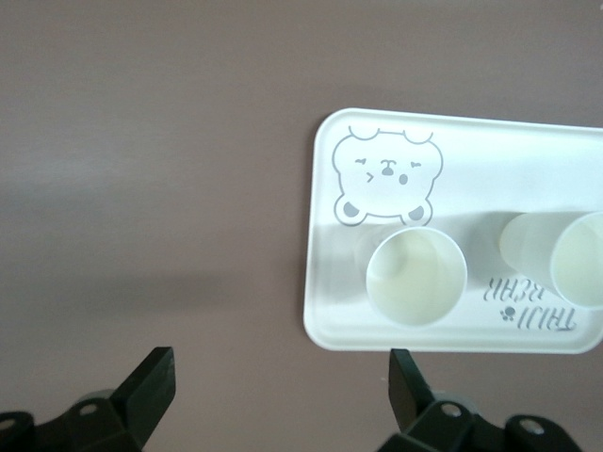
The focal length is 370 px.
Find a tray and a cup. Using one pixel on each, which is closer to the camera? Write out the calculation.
Tray: at (459, 176), depth ~ 34.0 cm
Cup: at (553, 249), depth ~ 27.2 cm
Comparison: 27.2 < 34.0
Closer to the camera: cup
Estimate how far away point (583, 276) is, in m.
0.30
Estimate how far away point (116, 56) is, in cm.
30.5
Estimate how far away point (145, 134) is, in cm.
31.6
